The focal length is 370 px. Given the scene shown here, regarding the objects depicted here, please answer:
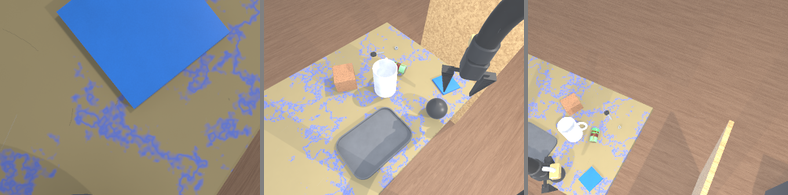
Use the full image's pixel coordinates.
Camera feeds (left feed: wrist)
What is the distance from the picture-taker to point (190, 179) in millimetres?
221

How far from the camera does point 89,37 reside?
225mm

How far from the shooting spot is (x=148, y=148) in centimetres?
22.4

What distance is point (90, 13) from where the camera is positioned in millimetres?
225

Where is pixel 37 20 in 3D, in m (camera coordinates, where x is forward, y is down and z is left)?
(0.235, -0.047, 0.056)

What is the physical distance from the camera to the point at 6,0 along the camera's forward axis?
23.7 centimetres

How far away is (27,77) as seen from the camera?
234mm

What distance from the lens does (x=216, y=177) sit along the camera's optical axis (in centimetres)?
21.9

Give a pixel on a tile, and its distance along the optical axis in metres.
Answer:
(143, 22), 0.222 metres

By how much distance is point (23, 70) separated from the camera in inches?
9.22
